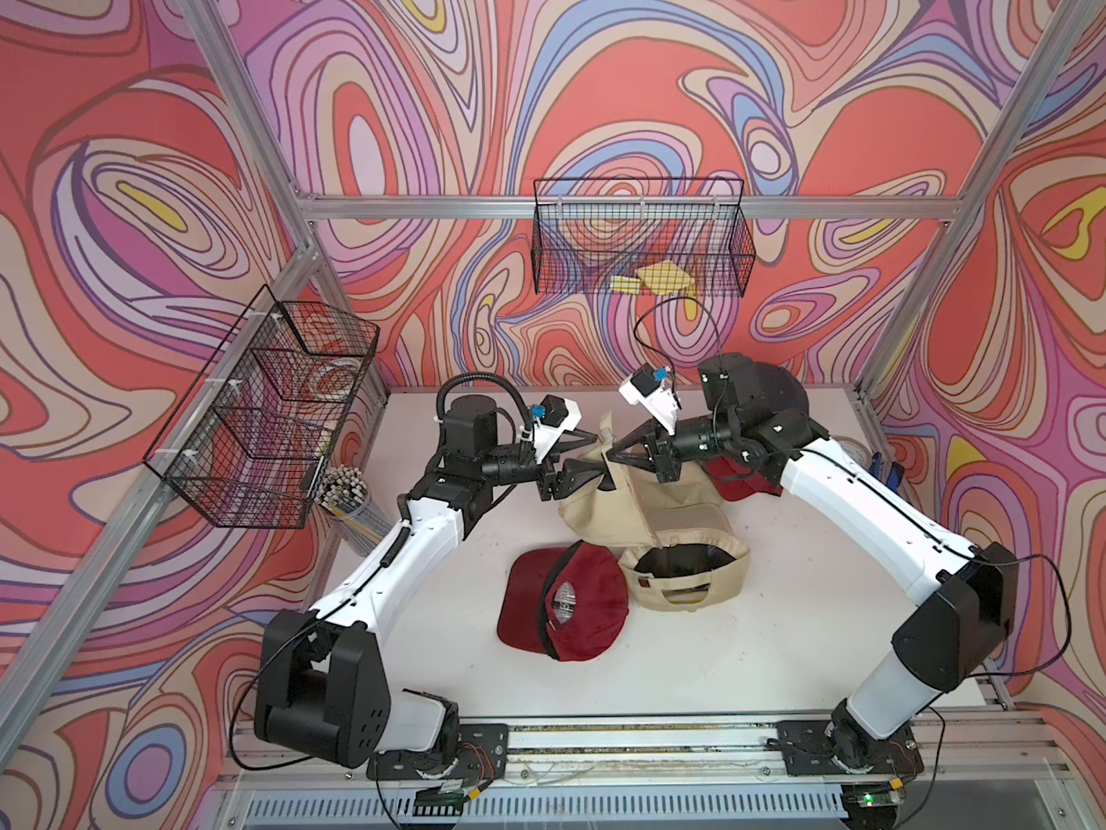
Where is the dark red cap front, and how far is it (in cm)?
(571, 602), 89.0 cm
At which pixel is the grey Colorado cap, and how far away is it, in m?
(757, 387), 0.607 m
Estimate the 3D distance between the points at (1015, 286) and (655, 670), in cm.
85.5
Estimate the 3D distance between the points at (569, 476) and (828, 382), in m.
0.880
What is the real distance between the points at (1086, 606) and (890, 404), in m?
0.574
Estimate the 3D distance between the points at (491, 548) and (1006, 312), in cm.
97.8
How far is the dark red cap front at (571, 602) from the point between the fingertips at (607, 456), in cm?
32.1
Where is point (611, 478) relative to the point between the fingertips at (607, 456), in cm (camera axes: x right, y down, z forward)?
0.5, 3.3, 0.7
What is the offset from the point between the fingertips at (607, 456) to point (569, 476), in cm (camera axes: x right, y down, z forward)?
-5.2, 2.5, -4.5
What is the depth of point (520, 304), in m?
1.101
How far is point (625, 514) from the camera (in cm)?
72.2
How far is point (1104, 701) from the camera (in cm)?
67.9
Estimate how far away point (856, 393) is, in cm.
125.1
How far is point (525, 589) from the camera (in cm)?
89.2
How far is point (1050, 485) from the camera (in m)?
0.748
